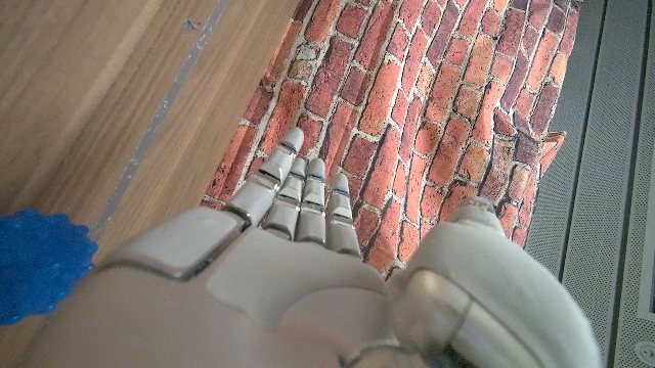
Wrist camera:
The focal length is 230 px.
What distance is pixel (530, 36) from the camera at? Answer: Approximately 71 centimeters.
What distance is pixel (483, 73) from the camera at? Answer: Approximately 67 centimeters.
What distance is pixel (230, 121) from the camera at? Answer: Approximately 47 centimeters.
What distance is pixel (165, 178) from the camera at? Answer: Approximately 32 centimeters.
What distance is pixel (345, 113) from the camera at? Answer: Approximately 56 centimeters.
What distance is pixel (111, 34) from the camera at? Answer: Approximately 17 centimeters.
